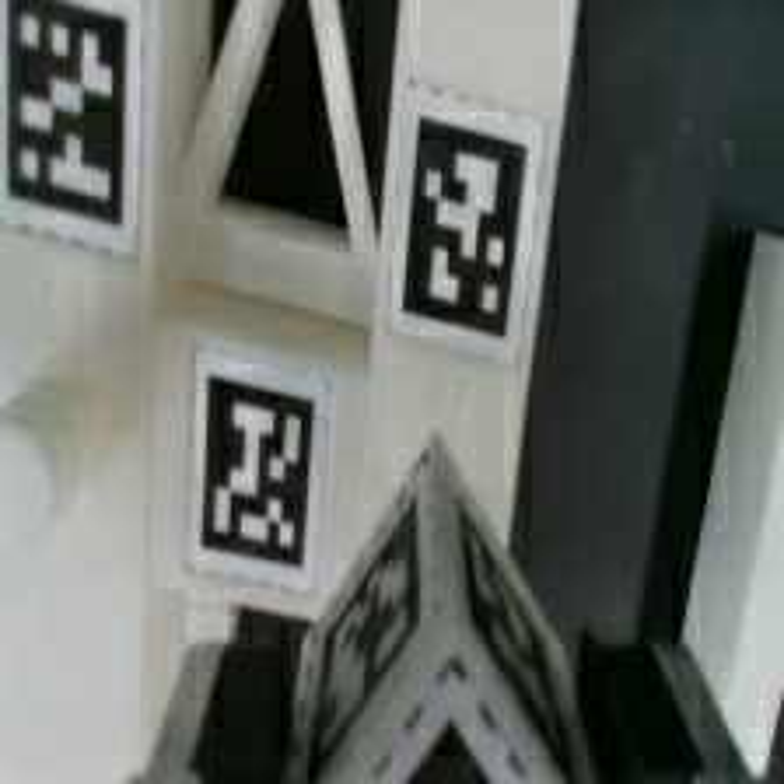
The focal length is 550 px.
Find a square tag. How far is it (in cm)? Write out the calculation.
Location: (260, 432)
Opposite edges: (192, 464), (325, 474)
Size in pixels = sqrt((325 - 192)^2 + (474 - 464)^2) = 133 px
Physical size: about 2.5 cm
Depth = focal length * physical size / size in pixels = 550 * 2.5 / 133 = 10.3 cm
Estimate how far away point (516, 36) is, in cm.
9.7
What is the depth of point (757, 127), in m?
0.198
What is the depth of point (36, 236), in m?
0.098
